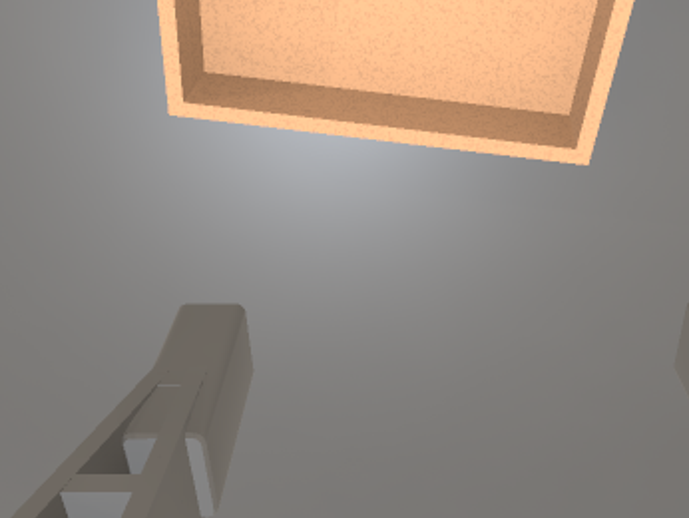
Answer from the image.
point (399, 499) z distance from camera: 33 centimetres
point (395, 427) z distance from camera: 31 centimetres
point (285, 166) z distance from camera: 24 centimetres
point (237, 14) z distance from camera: 21 centimetres
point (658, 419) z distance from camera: 28 centimetres
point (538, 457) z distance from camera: 31 centimetres
